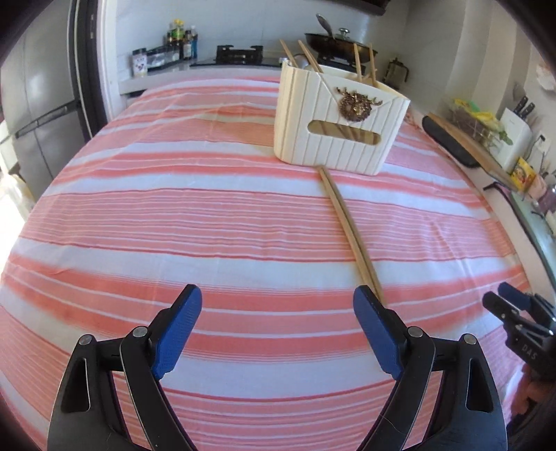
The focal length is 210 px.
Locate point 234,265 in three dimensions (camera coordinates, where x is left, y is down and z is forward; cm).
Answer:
(3.3, 2.8, 16.6)

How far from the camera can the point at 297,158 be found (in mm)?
258

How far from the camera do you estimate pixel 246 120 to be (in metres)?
0.34

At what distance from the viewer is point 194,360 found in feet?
0.38

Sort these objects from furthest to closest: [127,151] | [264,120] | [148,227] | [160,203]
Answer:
1. [264,120]
2. [127,151]
3. [160,203]
4. [148,227]

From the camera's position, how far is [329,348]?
131mm

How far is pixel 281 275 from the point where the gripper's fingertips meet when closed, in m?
0.04

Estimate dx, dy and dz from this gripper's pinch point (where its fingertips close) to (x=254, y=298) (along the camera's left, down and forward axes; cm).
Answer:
(1.6, 1.5, 2.0)

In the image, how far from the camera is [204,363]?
0.376 feet

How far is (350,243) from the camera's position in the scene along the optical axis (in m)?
0.19

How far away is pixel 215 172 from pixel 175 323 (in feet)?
0.64

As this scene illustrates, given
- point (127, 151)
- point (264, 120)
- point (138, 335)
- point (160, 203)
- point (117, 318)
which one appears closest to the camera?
point (138, 335)

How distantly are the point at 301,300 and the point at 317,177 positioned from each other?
0.16 m

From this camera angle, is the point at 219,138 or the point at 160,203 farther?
the point at 219,138

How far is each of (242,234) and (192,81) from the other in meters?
0.57

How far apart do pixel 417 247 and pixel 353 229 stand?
3.37 inches

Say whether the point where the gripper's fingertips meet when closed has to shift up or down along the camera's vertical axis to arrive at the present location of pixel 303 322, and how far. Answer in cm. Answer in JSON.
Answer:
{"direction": "down", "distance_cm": 3.1}

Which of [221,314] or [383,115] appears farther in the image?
[383,115]

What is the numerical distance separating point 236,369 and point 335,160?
0.824 ft

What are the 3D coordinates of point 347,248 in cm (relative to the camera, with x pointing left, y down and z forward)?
(-6.6, 1.7, 18.9)

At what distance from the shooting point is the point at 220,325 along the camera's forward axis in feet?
0.44

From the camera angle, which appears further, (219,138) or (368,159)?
(219,138)

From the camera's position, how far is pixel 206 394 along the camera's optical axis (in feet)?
0.33

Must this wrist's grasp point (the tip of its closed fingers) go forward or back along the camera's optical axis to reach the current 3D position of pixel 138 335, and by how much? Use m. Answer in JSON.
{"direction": "back", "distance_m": 0.067}

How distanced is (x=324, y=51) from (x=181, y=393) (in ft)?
3.29

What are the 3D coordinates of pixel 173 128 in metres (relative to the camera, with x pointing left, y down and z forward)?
(0.173, -0.172, 0.304)

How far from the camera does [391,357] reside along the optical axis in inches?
2.40
